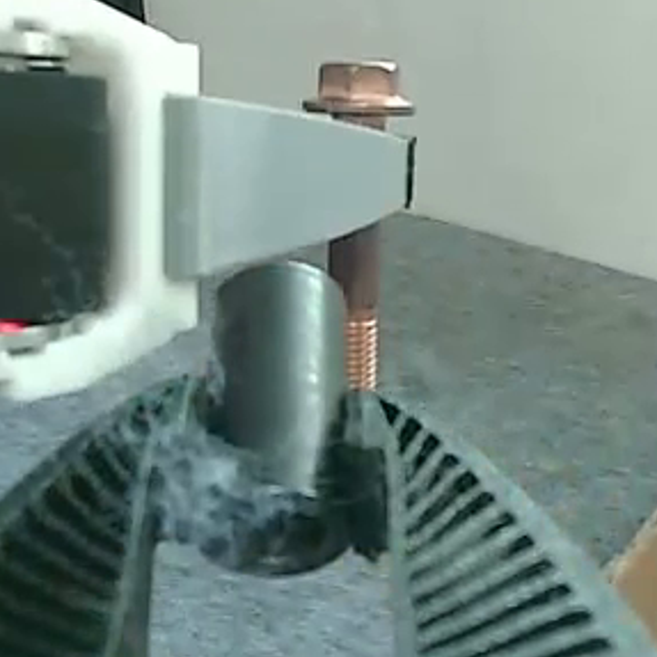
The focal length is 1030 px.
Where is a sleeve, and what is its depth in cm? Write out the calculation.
Position in the image: (278, 392)
Edge pixels: (223, 376), (344, 376)
Size in pixels = 344 - 223 = 121 px
True size ≈ 1.4 cm
Depth = focal length · true size / size in pixels = 1030 · 1.4 / 121 = 11.9 cm
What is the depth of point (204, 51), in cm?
74.9
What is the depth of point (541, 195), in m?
0.576
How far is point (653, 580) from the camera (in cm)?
27.7
